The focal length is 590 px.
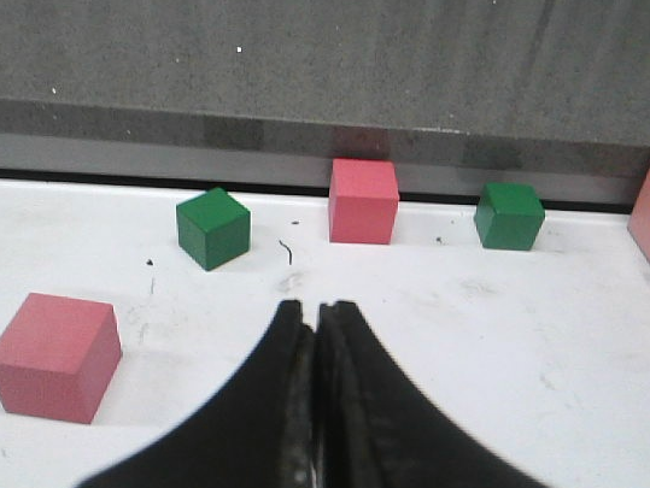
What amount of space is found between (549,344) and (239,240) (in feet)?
0.928

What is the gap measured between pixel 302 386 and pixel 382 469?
0.092ft

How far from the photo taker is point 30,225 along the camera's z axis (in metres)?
0.557

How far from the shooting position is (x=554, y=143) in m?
0.585

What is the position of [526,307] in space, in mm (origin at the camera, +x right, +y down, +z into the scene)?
(181, 57, 539)

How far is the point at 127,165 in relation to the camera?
0.604 m

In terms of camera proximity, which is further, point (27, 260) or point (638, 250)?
point (638, 250)

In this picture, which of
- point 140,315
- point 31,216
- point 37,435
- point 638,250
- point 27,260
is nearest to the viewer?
point 37,435

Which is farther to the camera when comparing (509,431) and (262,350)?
(509,431)

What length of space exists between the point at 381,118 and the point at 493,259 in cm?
17.7

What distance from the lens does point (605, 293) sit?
22.15 inches

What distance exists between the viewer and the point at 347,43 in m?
0.706

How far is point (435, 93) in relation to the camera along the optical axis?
0.630 meters

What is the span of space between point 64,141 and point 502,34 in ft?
1.839

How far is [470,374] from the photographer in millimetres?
479

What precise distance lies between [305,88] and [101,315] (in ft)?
1.047

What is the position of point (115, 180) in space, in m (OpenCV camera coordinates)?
(-0.219, -0.067, 0.616)

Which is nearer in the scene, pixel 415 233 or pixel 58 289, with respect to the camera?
pixel 58 289

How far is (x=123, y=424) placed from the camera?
1.369 ft

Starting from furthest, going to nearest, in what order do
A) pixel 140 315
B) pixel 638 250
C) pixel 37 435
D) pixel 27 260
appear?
pixel 638 250 → pixel 27 260 → pixel 140 315 → pixel 37 435

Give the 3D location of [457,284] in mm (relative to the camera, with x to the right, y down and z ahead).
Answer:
(123, 38, 551)

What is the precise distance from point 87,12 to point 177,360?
47.2 cm

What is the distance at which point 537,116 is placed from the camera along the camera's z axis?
0.612 meters
